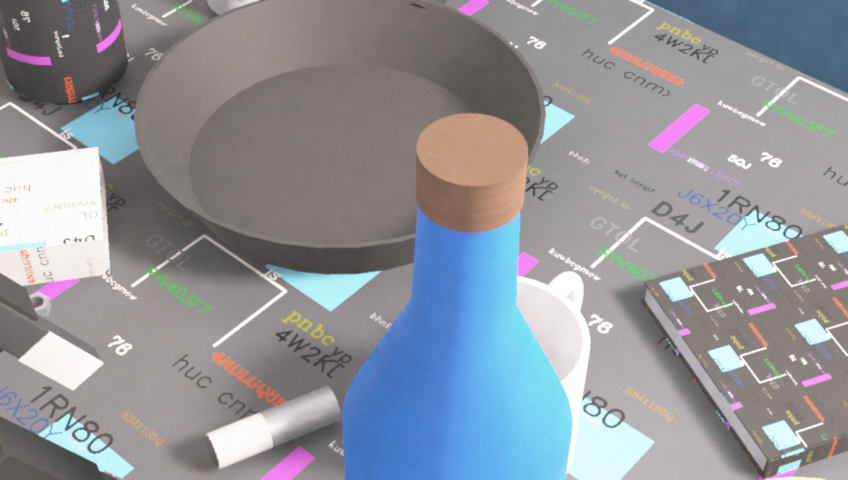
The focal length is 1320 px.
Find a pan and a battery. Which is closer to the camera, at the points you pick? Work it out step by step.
Pan: at (322, 122), depth ≈ 82.7 cm
Battery: at (273, 427), depth ≈ 64.1 cm
Compare the depths: 64.1 < 82.7
Answer: battery
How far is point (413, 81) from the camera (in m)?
0.858
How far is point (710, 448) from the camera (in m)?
0.657
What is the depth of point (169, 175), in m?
0.754
